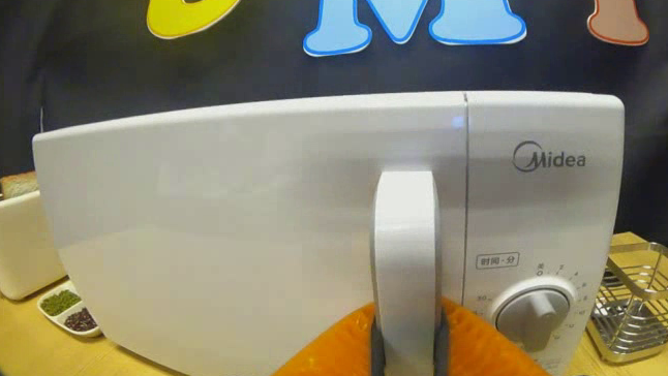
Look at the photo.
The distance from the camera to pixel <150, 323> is 19.4 centimetres.
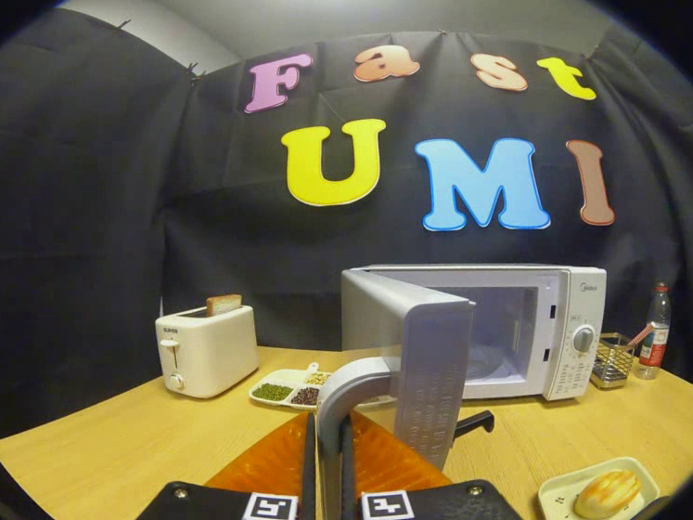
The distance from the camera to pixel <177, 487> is 5.2 centimetres.
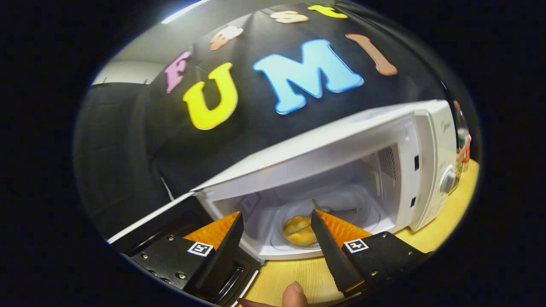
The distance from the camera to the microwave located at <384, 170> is 18.1 centimetres.
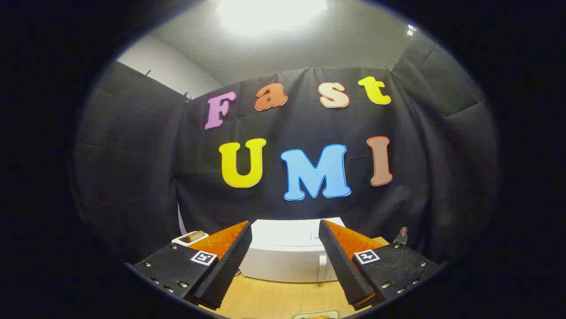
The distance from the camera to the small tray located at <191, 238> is 48.4 centimetres.
